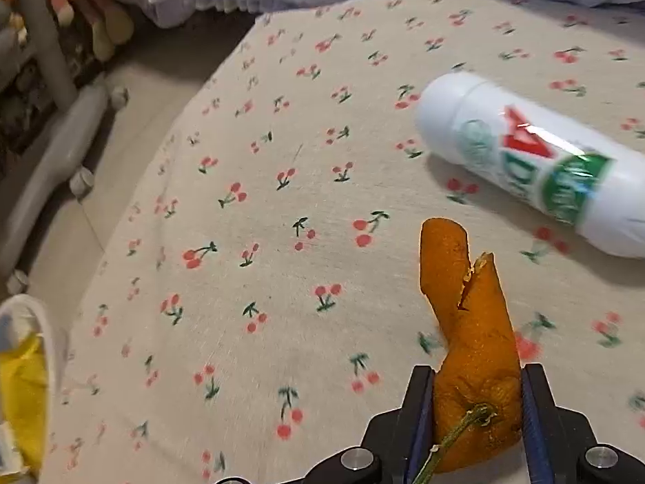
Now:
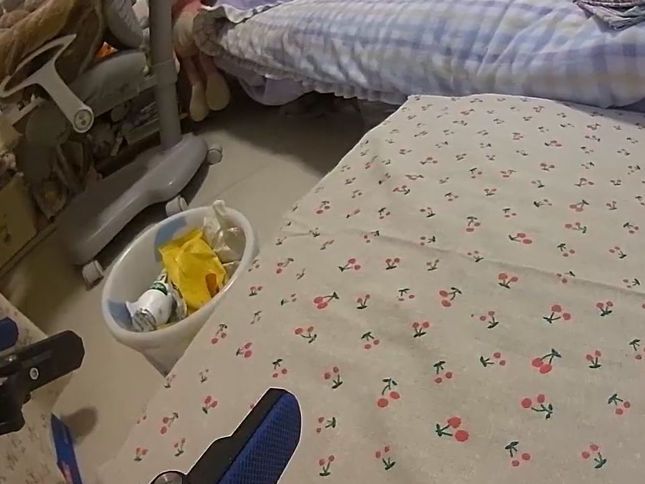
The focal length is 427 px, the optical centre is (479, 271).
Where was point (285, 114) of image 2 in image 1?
[193, 28]
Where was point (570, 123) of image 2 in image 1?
[521, 48]
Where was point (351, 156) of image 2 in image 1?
[147, 178]
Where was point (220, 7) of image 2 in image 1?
out of view
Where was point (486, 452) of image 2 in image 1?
out of view
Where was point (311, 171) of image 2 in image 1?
hidden
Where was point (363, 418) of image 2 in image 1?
out of view
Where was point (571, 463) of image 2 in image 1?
out of view
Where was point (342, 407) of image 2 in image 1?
out of view
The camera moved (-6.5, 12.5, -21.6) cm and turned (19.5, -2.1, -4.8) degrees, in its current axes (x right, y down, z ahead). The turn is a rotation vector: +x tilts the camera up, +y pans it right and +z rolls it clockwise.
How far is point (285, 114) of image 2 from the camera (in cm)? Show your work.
Same point in image 1: (193, 28)
Lens distortion: too large to triangulate
Estimated depth: about 135.7 cm
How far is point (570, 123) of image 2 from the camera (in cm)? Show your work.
Same point in image 1: (521, 48)
Lens distortion: too large to triangulate
Estimated depth: about 45.6 cm
